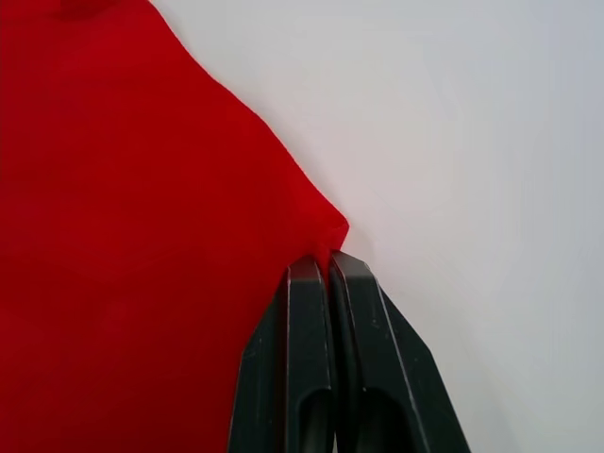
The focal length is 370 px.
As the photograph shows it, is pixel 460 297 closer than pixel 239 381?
No

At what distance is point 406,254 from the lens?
10.8 cm

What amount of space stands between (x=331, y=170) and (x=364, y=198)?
0.014 meters

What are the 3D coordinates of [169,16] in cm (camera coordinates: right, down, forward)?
(-6.1, -9.5, 16.7)

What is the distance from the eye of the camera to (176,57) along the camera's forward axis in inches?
5.44

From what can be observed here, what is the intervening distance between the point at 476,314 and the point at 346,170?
57mm

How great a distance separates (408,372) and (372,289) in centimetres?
1.7

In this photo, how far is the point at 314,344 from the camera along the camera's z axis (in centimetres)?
6.1

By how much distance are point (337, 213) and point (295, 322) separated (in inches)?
2.05

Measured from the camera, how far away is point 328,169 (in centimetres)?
11.9

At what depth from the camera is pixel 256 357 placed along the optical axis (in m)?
0.062

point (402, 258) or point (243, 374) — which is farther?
point (402, 258)

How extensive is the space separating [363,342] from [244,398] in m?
0.021

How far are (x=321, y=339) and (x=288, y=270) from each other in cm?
2.1

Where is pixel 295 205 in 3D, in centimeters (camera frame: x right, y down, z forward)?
(-0.2, -0.5, 10.8)

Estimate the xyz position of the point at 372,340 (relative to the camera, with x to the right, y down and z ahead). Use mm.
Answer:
(12, 19, 61)

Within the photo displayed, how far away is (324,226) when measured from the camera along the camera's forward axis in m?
0.106

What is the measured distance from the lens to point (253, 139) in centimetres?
12.0

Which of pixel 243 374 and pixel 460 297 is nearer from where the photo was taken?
pixel 243 374

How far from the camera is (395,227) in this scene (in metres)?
0.111

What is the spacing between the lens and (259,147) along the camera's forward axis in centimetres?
11.8
